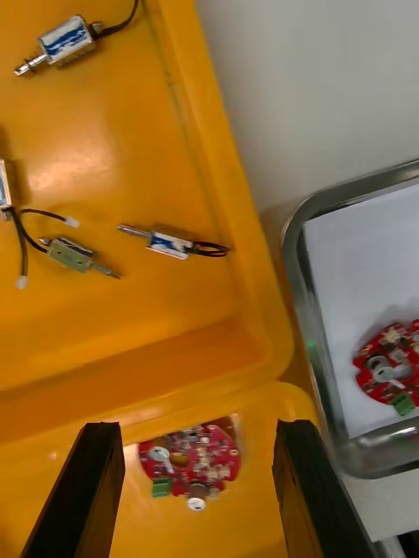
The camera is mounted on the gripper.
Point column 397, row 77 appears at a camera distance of 229 mm.
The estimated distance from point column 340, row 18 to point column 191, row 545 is 474 mm.
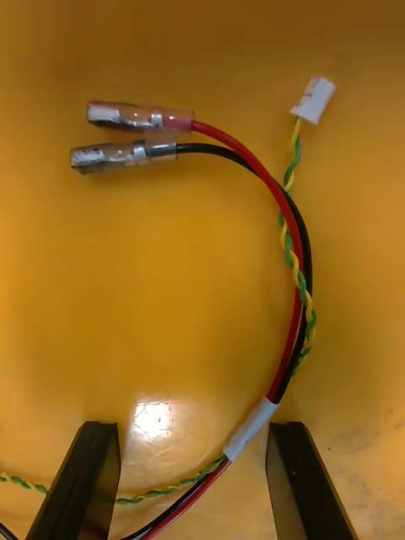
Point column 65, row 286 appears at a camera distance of 87 mm.
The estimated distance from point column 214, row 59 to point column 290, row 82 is 18 mm.
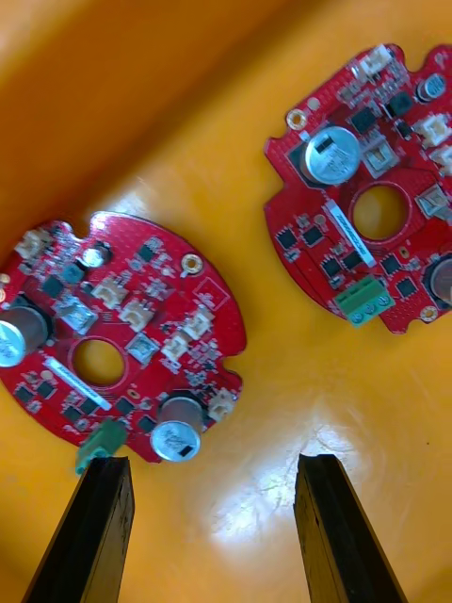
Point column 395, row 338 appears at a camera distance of 145 mm.
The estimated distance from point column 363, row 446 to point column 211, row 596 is 96 mm.
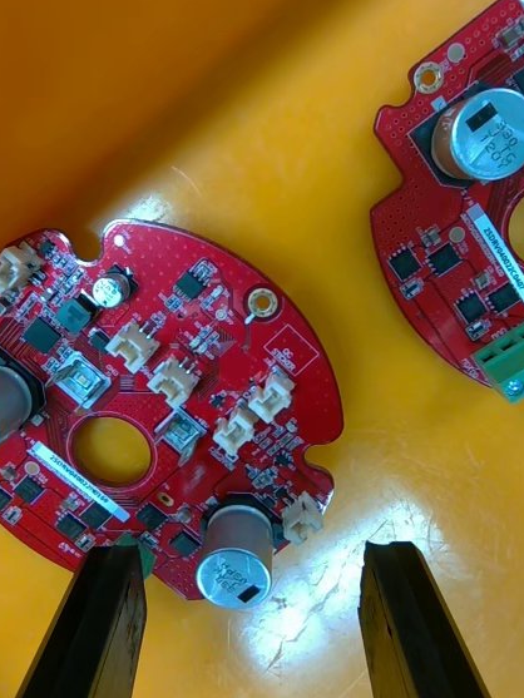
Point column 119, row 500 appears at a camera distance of 119 mm.
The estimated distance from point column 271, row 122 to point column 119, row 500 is 95 mm.
